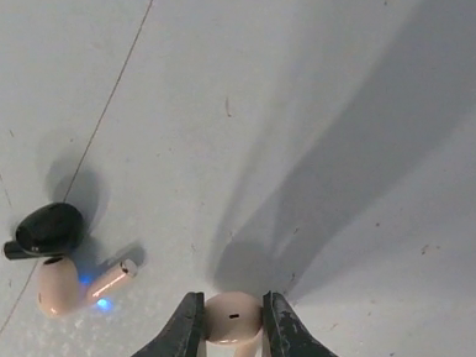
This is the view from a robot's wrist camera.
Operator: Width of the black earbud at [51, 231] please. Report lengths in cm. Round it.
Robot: Somewhere near 2 centimeters.
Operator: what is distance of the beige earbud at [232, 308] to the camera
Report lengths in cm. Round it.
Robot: 15 centimeters.
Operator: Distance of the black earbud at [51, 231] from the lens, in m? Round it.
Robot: The depth is 0.15 meters.
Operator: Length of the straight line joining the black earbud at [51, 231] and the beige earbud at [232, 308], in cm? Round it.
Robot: ~5 centimeters
